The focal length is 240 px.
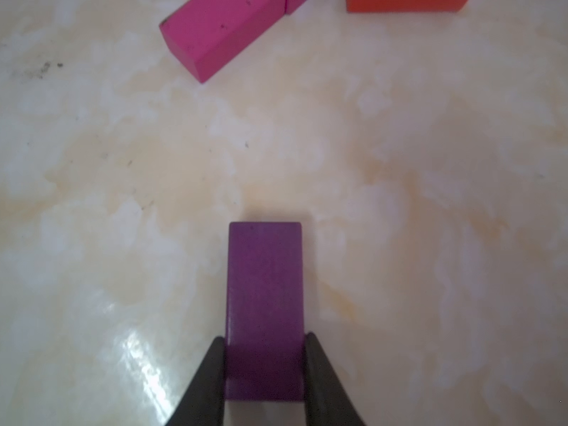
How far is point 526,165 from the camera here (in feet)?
0.406

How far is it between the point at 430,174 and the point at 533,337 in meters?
0.073

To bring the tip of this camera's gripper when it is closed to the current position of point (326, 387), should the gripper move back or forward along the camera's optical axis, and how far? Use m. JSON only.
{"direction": "back", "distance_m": 0.025}

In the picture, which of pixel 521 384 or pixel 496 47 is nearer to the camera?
pixel 521 384

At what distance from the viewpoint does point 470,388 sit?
0.103 m

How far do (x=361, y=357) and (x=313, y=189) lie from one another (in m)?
0.069

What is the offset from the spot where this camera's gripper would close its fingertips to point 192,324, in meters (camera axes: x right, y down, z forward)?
(-0.030, -0.006, 0.004)

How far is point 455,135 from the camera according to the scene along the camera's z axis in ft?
0.409

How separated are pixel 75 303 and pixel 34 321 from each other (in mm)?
19

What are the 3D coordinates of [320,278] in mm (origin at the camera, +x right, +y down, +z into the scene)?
(15, 27, 107)

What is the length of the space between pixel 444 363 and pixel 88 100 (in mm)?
202

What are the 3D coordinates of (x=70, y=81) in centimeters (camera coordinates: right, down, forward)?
(-11.6, -6.7, 11.7)

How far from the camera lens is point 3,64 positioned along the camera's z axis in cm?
11.6

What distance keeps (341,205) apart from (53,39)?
0.590ft

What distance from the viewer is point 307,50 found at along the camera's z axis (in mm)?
129

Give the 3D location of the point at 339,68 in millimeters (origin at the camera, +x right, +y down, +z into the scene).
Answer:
(28, -70, 128)

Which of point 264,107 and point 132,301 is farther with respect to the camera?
point 264,107

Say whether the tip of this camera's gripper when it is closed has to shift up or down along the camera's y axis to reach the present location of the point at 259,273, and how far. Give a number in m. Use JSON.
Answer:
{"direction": "up", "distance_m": 0.029}

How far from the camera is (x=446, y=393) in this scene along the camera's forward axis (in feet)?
0.334

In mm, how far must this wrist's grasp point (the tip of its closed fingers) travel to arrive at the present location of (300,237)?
45

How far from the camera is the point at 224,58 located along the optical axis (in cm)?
12.1

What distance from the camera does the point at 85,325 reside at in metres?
0.095

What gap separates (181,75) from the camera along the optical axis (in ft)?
0.400

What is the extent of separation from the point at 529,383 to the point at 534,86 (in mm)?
127
